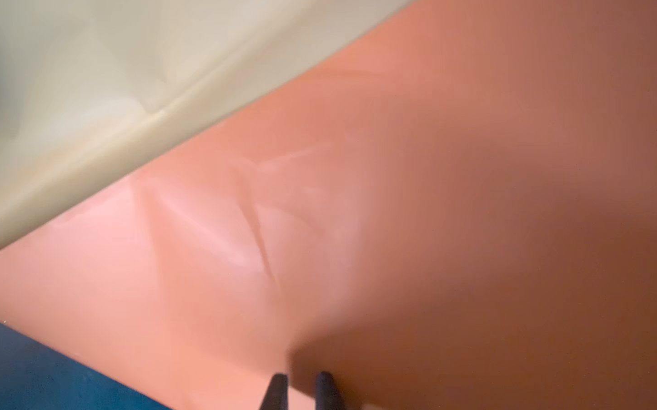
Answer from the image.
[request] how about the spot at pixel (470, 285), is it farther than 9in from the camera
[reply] No
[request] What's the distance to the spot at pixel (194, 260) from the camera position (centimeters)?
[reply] About 10cm
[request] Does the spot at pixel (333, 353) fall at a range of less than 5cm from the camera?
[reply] No
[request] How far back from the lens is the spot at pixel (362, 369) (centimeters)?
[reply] About 9cm
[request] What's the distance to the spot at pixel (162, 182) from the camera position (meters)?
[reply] About 0.09m
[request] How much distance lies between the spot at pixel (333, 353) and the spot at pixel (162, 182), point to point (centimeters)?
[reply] About 7cm
